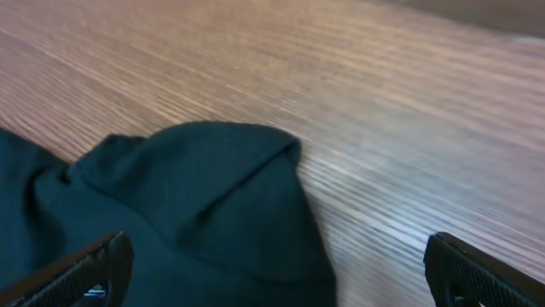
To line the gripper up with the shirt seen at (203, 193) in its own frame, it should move 4.7 centimetres left and 4.6 centimetres down.
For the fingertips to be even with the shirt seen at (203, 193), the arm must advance 9.3 centimetres.
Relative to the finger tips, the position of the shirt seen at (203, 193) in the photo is higher.
